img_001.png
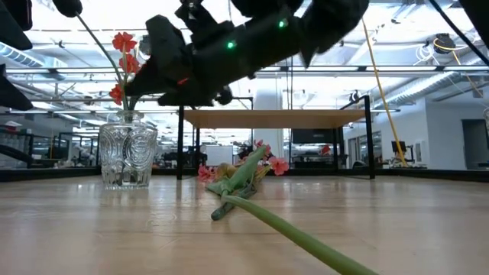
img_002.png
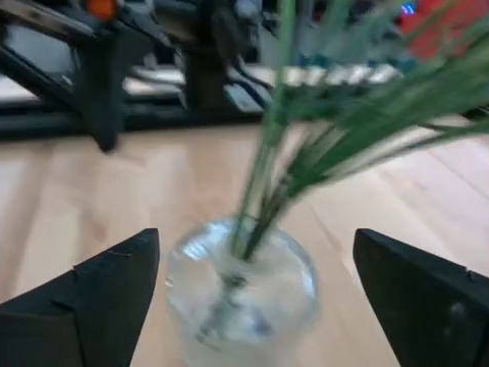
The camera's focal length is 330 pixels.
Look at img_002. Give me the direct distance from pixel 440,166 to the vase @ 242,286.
32.0 centimeters

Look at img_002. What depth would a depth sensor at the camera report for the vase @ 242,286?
14.0 centimeters

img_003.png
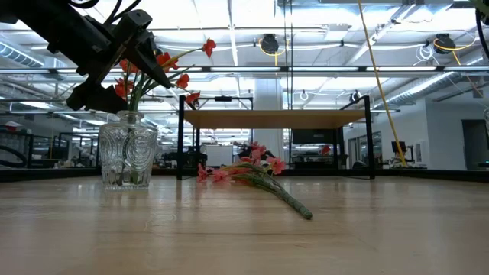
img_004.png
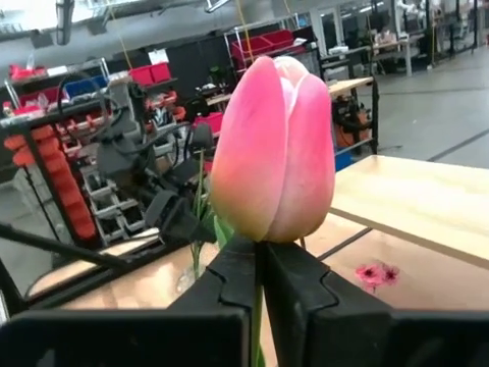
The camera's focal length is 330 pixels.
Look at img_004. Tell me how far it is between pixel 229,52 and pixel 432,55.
339.4 centimeters

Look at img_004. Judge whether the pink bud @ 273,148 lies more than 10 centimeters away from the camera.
no

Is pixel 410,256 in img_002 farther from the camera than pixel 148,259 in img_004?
no

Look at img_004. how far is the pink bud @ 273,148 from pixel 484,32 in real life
703.0 centimeters

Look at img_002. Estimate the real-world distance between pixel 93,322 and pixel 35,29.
18.5 centimeters

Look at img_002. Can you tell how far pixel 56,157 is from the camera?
32.9 centimeters

